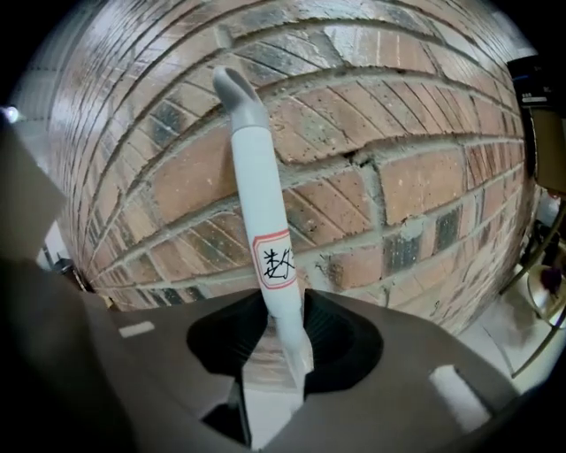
<question>I'm wondering how far the handle at (261, 204) is from point (216, 197). No need to be exact.</question>
<answer>49 mm</answer>
<question>What distance is the red-bordered label from the camera at? No need to be exact.</question>
<answer>71 mm</answer>
